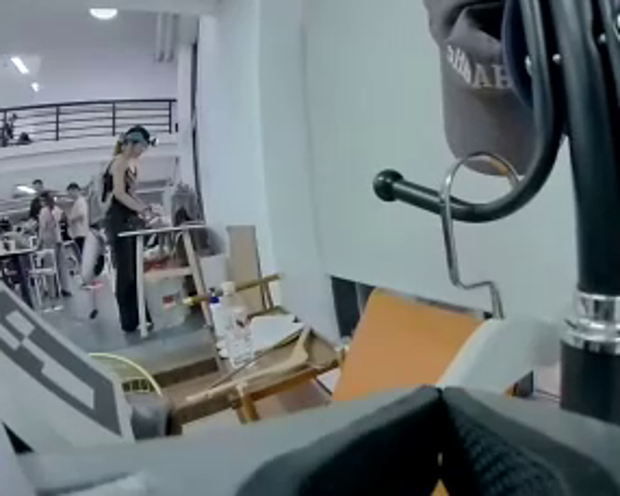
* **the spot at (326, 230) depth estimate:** 144.7 centimetres
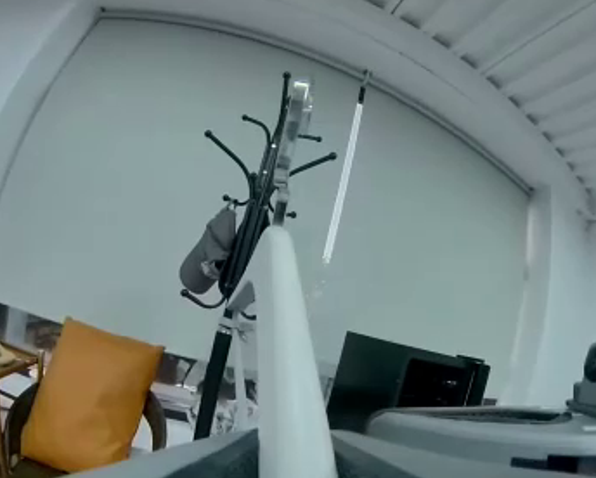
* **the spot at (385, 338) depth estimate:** 131.7 centimetres
